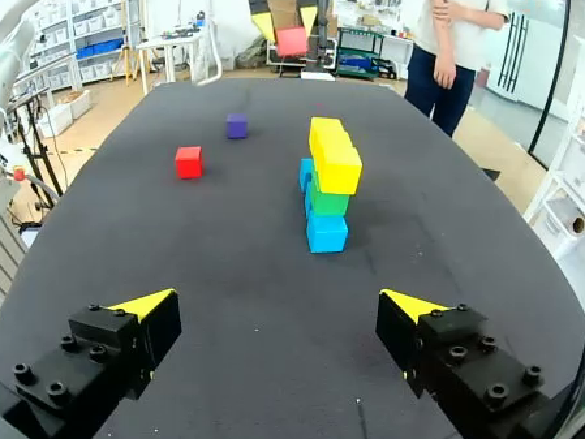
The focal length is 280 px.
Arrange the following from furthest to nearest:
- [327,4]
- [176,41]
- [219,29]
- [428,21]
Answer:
1. [219,29]
2. [327,4]
3. [176,41]
4. [428,21]

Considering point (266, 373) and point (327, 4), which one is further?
point (327, 4)

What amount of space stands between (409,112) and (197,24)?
2.951 m

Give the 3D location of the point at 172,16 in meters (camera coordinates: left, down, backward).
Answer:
(1.813, -3.024, -3.014)

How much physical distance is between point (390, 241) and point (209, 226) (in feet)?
0.613

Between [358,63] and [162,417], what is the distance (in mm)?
4423

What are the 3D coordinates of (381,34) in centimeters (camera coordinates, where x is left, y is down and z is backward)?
(-136.0, -275.9, -331.2)

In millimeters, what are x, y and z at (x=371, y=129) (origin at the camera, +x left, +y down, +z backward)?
(-147, -164, -474)

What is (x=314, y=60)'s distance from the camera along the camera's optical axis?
2329 mm

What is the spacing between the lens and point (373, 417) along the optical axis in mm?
148

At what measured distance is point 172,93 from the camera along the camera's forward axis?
1.892ft

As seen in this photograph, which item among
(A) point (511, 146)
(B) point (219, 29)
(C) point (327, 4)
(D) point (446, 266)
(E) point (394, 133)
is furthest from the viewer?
(B) point (219, 29)

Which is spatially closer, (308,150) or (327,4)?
(308,150)

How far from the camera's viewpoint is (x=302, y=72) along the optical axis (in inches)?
95.86

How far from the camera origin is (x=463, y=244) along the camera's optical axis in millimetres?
274

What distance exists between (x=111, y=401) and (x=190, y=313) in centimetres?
16.0

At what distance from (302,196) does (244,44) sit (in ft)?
13.662

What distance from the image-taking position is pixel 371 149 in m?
0.418

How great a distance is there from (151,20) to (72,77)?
1544 mm

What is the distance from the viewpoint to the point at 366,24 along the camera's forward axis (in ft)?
11.613

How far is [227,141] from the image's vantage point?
1.332ft

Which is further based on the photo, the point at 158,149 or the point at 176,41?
the point at 176,41

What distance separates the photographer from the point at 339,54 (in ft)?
11.472
